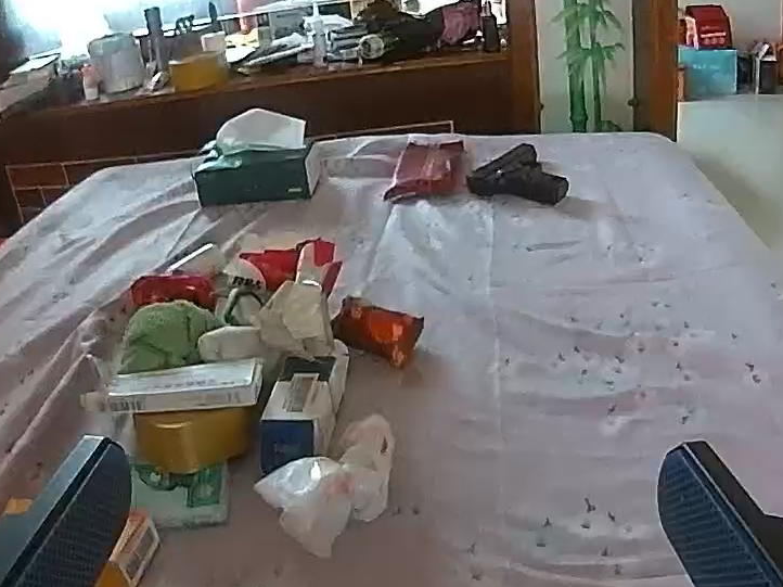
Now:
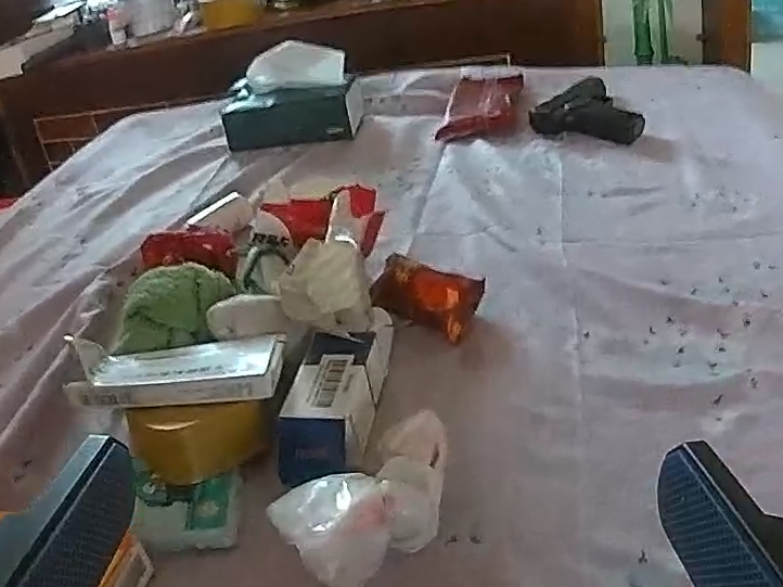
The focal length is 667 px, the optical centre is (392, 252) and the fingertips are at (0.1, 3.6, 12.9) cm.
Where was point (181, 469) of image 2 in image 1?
[181, 461]
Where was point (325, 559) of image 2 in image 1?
[304, 515]
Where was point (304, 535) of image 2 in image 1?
[286, 498]
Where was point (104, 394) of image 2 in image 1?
[118, 402]
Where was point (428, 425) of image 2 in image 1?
[379, 424]
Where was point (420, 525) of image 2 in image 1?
[374, 499]
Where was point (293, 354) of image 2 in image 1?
[269, 373]
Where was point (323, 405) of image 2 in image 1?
[296, 410]
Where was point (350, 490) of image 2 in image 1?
[320, 467]
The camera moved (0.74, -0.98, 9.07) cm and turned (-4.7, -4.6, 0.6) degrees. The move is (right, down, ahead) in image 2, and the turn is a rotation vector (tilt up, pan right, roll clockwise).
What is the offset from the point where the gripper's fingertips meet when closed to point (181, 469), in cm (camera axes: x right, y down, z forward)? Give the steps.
Same point in image 1: (181, 461)
Lens distortion: noticeable, but triangulation still works here
With the camera's turn undone = (181, 461) rotated by (4.7, 4.6, -0.6) degrees = (244, 400)
Shift in y = 400 - 469 = -69 px
Pixels from centre = 400 - 252 = 148 px
Depth = (focal length * move down - pixels from centre * move ahead) / shift = (667 * (-0.98) - 148 * 9.07) / (-69) = (-653.66 - 1342.36) / (-69) = -1996.02 / (-69) = 28.9 cm
Right of the camera ≈ -9.8 cm
Down from the camera ≈ 10.1 cm
From the fingertips = (right, down, depth) - fingertips = (-9.8, 10.1, 28.9) - (0.1, 3.6, 12.9) = (-9.9, 6.5, 16.0) cm
Would closing now pinch that exact spot? no
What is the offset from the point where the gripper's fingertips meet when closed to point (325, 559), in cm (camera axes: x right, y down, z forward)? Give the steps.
Same point in image 1: (304, 515)
Lens distortion: noticeable, but triangulation still works here
With the camera's turn undone = (304, 515) rotated by (4.7, 4.6, -0.6) degrees = (362, 453)
Shift in y = 453 - 559 = -106 px
Pixels from centre = 453 - 252 = 201 px
Depth = (focal length * move down - pixels from centre * move ahead) / shift = (667 * (-0.98) - 201 * 9.07) / (-106) = (-653.66 - 1823.07) / (-106) = -2476.73 / (-106) = 23.4 cm
Right of the camera ≈ -2.5 cm
Down from the camera ≈ 11.6 cm
From the fingertips = (right, down, depth) - fingertips = (-2.5, 11.6, 23.4) - (0.1, 3.6, 12.9) = (-2.6, 8.0, 10.5) cm
Would closing now pinch that exact spot? no
